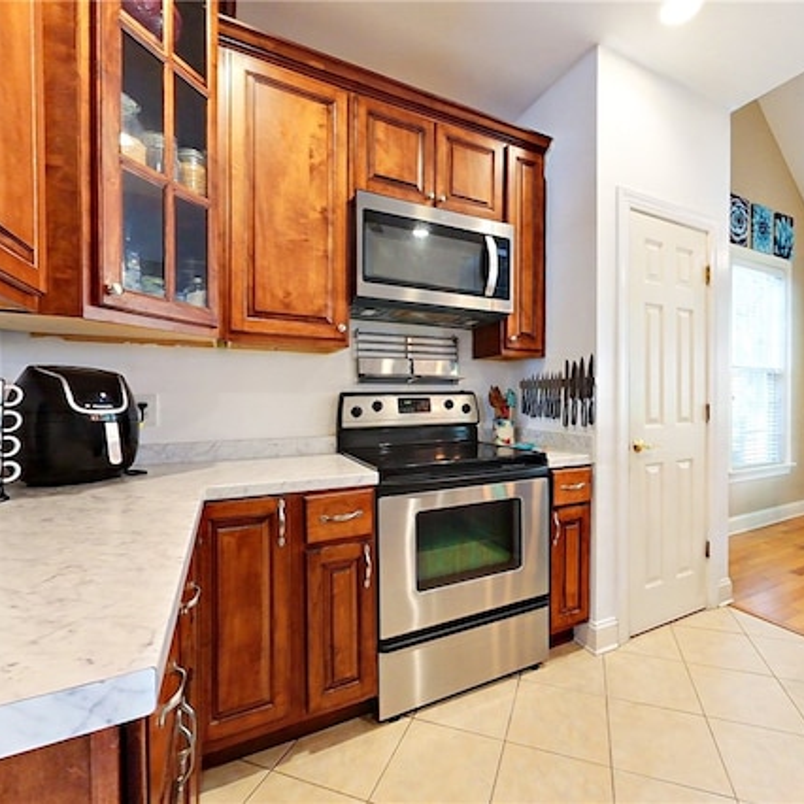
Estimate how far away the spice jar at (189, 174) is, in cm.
148.9
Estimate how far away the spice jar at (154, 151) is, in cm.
136.0
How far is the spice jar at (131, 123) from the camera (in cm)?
129.1
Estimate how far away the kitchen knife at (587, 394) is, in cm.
210.8
